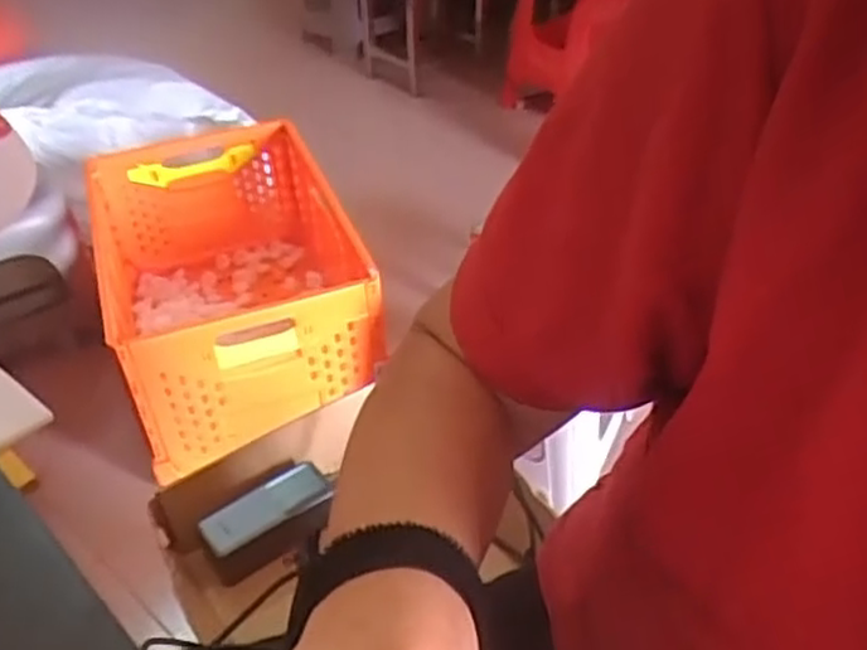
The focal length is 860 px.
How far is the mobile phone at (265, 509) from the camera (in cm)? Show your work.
Opposite edges: (206, 544), (330, 476)
Real span parallel to the image plane ≈ 13.7 cm
Span in the image = √((330 - 206)² + (544 - 476)²) = 141 px
Depth = focal length · real span / span in the image = 860 · 13.7 / 141 = 83.6 cm
